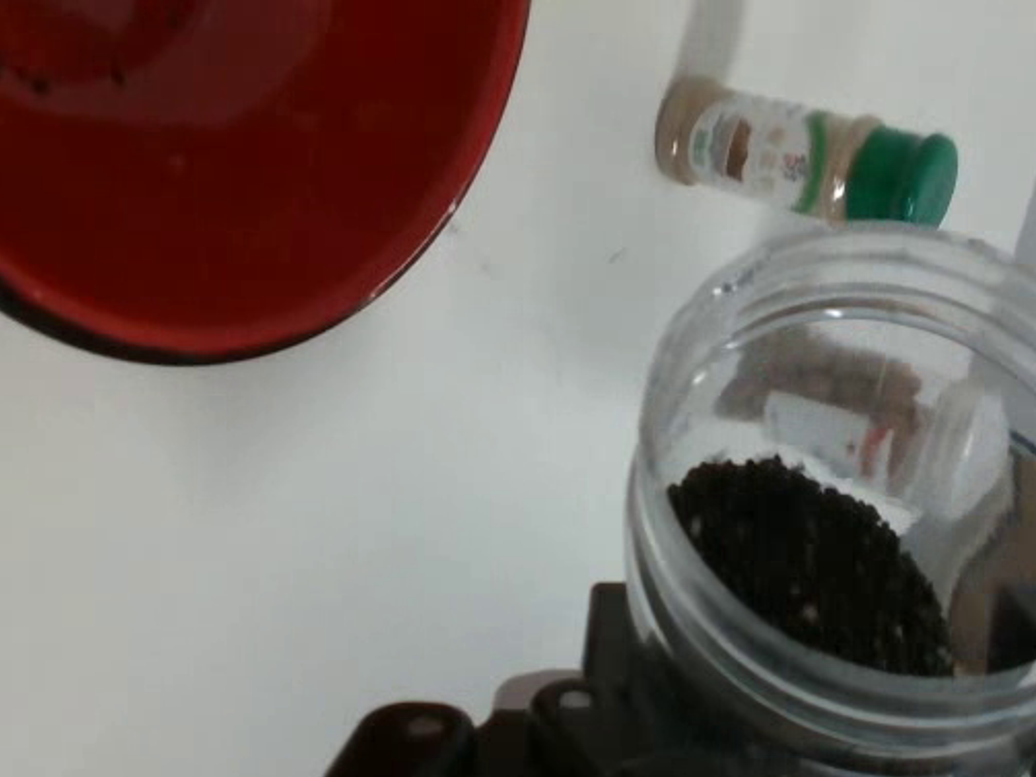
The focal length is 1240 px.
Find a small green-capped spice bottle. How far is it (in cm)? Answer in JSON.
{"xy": [831, 165], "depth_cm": 41.0}
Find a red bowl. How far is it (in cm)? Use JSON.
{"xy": [202, 176], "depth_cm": 27.5}
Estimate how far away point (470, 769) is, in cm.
14.2
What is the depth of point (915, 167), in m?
0.397
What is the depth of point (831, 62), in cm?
53.2
